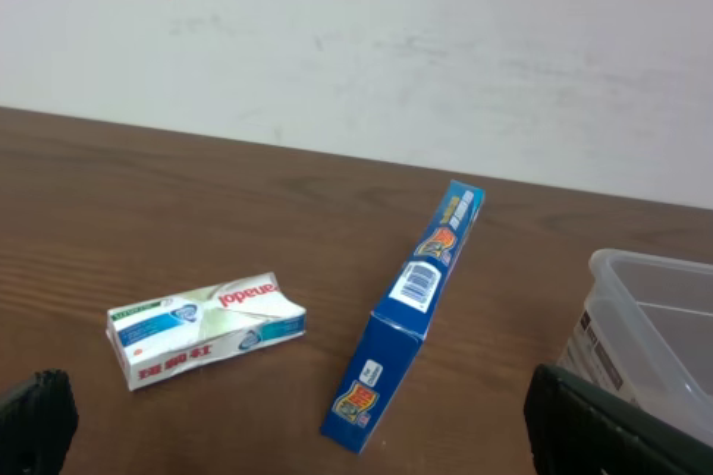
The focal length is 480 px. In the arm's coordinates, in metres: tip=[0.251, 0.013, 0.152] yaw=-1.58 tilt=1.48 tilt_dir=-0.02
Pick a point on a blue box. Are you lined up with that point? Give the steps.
Blue box: pixel (401, 315)
Going straight down, the gripper lands: below the picture
Error right in the picture ~ 0.059 m
Error up in the picture ~ 0.097 m
Picture right, in the arm's axes = (cos(yaw), sin(yaw)) = (cos(-1.58), sin(-1.58)) = (-0.009, -1.000)
Picture up, in the arm's axes = (-sin(yaw), cos(yaw)) = (1.000, -0.009)
Move = error right * picture right + error up * picture up = 0.059 * (-0.009, -1.000) + 0.097 * (1.000, -0.009) = (0.096, -0.060) m
Target = tip + move = (0.251, 0.013) + (0.096, -0.060) = (0.347, -0.047) m
Distance to move = sqrt(0.096**2 + (-0.060)**2) = 0.113 m
Lined up (within 0.02 m)? 0.113 >= 0.02, so no
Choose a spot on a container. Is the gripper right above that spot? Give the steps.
Container: pixel (633, 339)
Going straight down, the gripper lands: below the picture
Error right in the picture ~ 0.182 m
Error up in the picture ~ 0.107 m
Picture right, in the arm's axes = (cos(yaw), sin(yaw)) = (cos(-1.58), sin(-1.58)) = (-0.009, -1.000)
Picture up, in the arm's axes = (-sin(yaw), cos(yaw)) = (1.000, -0.009)
Move = error right * picture right + error up * picture up = 0.182 * (-0.009, -1.000) + 0.107 * (1.000, -0.009) = (0.105, -0.183) m
Target = tip + move = (0.251, 0.013) + (0.105, -0.183) = (0.356, -0.170) m
Distance to move = sqrt(0.105**2 + (-0.183)**2) = 0.211 m
Lined up (within 0.02 m)? 0.211 >= 0.02, so no
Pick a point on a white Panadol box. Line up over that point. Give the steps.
White Panadol box: pixel (176, 332)
Going straight down, the gripper lands: below the picture
Error right in the picture ~ -0.049 m
Error up in the picture ~ 0.145 m
Picture right, in the arm's axes = (cos(yaw), sin(yaw)) = (cos(-1.58), sin(-1.58)) = (-0.009, -1.000)
Picture up, in the arm's axes = (-sin(yaw), cos(yaw)) = (1.000, -0.009)
Move = error right * picture right + error up * picture up = -0.049 * (-0.009, -1.000) + 0.145 * (1.000, -0.009) = (0.145, 0.048) m
Target = tip + move = (0.251, 0.013) + (0.145, 0.048) = (0.396, 0.061) m
Distance to move = sqrt(0.145**2 + 0.048**2) = 0.153 m
Lined up to begin with (within 0.02 m)? 0.153 >= 0.02, so no
